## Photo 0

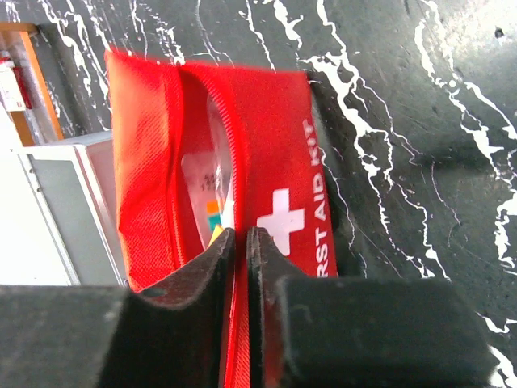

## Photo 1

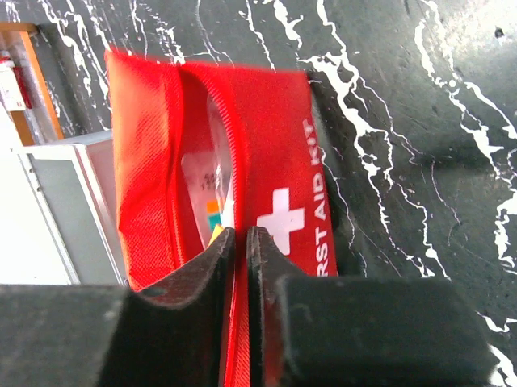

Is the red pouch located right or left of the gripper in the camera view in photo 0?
left
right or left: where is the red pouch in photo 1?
left
